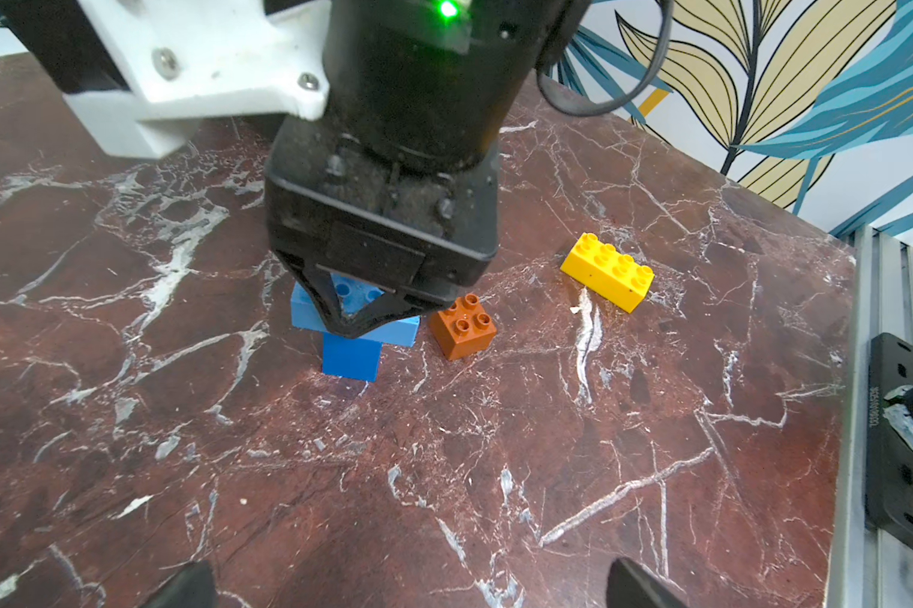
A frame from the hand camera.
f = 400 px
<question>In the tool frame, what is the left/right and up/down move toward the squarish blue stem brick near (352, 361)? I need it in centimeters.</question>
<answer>The gripper should go 3.1 centimeters left and 2.3 centimeters down.</answer>
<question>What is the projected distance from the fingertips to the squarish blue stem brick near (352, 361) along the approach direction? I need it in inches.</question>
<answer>Around 5.4 inches to go.</answer>
